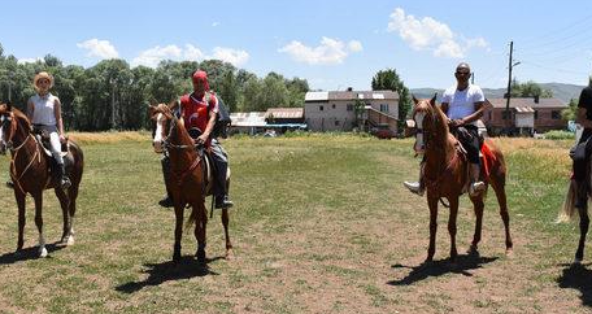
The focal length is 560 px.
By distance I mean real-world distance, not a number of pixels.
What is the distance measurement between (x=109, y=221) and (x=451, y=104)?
8.48m

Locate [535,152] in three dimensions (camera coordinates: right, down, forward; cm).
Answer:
(1466, -28, 3469)

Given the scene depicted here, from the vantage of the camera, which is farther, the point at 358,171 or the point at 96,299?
the point at 358,171

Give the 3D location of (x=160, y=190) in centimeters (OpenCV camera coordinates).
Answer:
(-480, 117, 1974)

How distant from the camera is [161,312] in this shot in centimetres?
687

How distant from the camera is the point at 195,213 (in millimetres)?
9046

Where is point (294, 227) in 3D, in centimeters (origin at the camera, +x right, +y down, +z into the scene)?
(-5, 161, 1279)

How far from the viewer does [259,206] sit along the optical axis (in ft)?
52.0

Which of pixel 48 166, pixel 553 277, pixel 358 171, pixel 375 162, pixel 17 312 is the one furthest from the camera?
pixel 375 162

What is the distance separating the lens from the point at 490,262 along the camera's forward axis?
9.46m

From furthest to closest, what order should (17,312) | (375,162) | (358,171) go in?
1. (375,162)
2. (358,171)
3. (17,312)

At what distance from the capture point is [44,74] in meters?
9.85

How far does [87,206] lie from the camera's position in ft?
51.7

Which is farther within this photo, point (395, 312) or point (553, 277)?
point (553, 277)

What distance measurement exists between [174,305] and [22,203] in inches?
176

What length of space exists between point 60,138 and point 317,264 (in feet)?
17.6

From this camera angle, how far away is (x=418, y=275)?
8.63 metres

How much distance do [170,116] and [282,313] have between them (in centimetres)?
322

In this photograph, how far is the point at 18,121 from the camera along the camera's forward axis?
31.3 feet

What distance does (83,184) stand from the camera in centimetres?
2136

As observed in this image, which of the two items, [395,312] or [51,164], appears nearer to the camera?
[395,312]

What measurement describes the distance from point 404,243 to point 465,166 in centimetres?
244

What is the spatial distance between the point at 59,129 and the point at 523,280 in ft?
27.7
